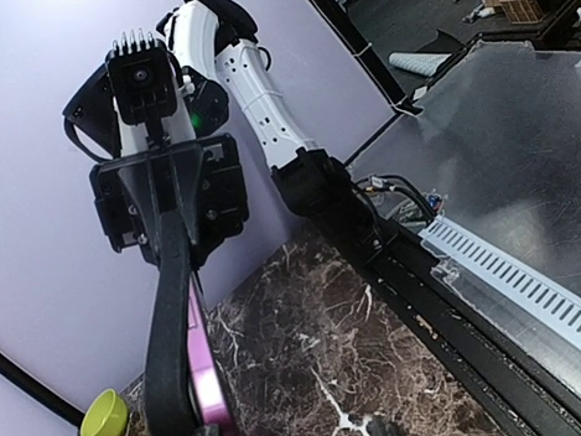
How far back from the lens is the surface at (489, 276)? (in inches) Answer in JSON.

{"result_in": 15.7}

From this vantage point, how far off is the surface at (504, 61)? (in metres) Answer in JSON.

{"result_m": 0.677}

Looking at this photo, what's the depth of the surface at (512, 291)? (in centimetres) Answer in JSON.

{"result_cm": 36.6}

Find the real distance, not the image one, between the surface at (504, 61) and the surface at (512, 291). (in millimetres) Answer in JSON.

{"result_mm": 507}

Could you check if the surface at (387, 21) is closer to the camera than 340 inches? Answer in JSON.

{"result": true}

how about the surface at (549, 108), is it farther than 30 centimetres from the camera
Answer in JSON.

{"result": true}

